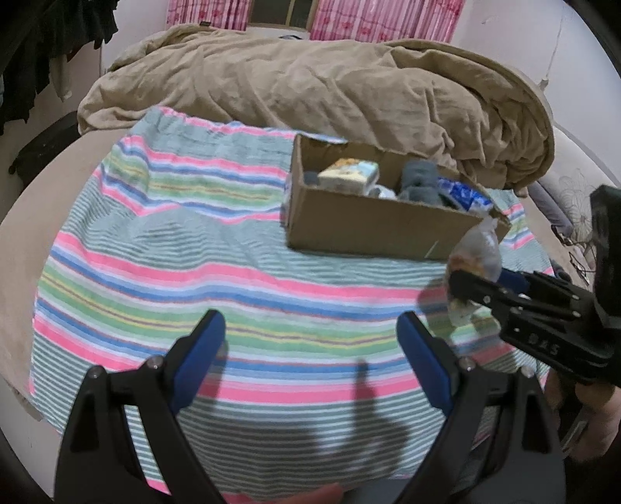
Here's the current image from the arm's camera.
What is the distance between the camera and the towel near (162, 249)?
18.4 cm.
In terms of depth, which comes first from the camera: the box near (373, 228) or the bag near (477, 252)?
The bag.
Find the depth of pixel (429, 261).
23.1 cm.
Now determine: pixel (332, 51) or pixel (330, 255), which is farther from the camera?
Pixel (332, 51).
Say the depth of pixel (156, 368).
6.6 cm.
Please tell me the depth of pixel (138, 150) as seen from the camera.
22.3 cm.
